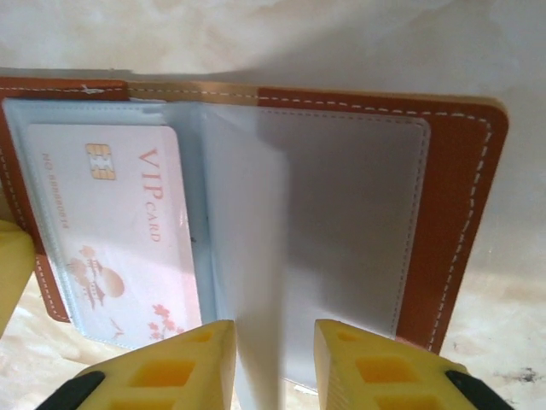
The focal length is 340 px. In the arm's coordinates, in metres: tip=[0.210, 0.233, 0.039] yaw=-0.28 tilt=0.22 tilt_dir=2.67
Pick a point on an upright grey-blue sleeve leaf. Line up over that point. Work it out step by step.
Upright grey-blue sleeve leaf: at (257, 257)
Where the gripper would land: (290, 282)
Error right in the image ≈ -0.011 m
Error up in the image ≈ 0.009 m
Image right, in the arm's axes = (cos(yaw), sin(yaw)) = (cos(-0.28), sin(-0.28)) = (0.961, -0.276)
Image up, in the arm's axes = (-sin(yaw), cos(yaw)) = (0.276, 0.961)
Move = error right × image right + error up × image up = -0.011 × (0.961, -0.276) + 0.009 × (0.276, 0.961) = (-0.008, 0.012) m
Goal = tip + move = (0.210, 0.233) + (-0.008, 0.012) = (0.202, 0.245) m
Distance to move = √((-0.008)² + 0.012²) = 0.014 m
Already lined up (within 0.02 m)? 0.014 < 0.02, so yes
